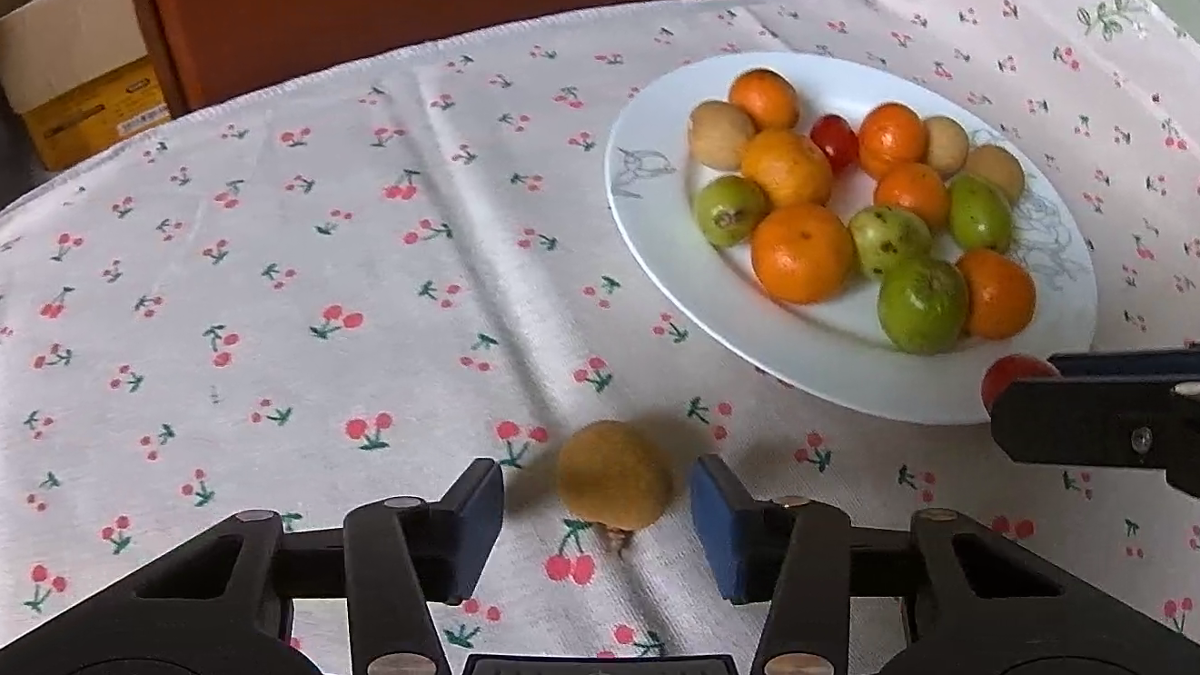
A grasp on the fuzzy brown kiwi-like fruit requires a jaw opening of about 1.2 inches.
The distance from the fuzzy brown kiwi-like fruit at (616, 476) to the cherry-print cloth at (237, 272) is 6.2 inches.
